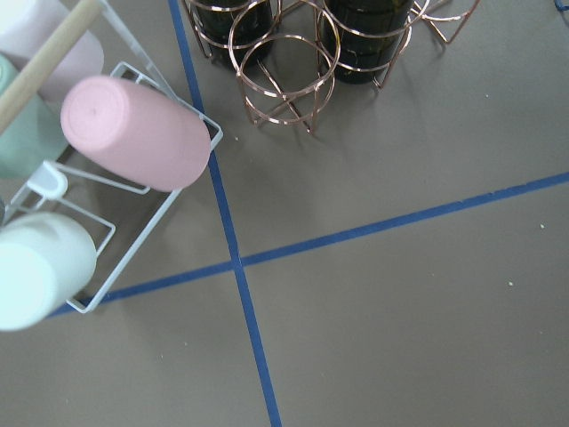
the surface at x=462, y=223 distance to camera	414 millimetres.
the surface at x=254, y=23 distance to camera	377 millimetres.
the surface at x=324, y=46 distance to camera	400 millimetres.
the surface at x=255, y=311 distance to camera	407 millimetres.
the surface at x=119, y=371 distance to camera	401 millimetres.
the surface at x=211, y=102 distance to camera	434 millimetres.
